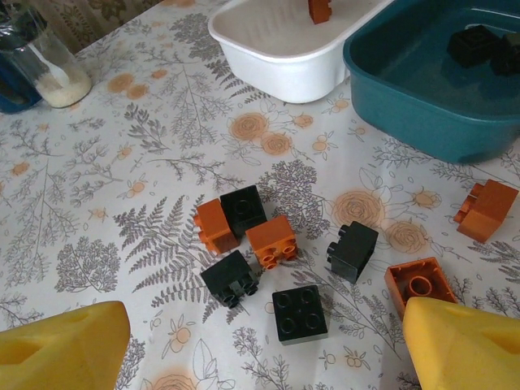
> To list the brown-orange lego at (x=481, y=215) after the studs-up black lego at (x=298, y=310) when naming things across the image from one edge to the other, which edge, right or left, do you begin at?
left
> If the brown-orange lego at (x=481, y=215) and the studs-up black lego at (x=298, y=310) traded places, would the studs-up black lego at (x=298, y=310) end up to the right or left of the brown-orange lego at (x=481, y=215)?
right
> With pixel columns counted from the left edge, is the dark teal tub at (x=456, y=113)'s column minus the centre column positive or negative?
positive
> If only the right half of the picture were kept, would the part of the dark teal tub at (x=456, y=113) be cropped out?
no
